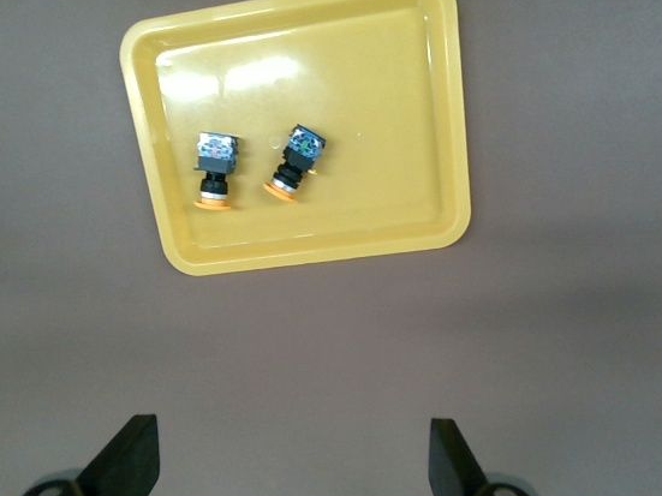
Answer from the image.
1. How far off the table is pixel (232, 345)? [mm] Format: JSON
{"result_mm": 0}
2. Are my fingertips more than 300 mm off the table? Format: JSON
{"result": true}
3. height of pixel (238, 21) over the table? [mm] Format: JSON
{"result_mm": 16}
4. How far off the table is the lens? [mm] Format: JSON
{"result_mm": 511}
